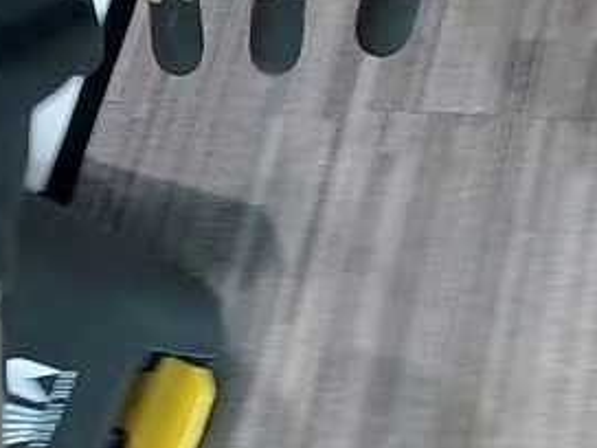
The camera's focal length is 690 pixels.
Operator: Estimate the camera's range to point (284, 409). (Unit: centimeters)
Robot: ~70.5 centimetres
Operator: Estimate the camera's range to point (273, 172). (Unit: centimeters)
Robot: ~78.7 centimetres
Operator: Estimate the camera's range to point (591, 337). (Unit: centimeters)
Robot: ~65.1 centimetres
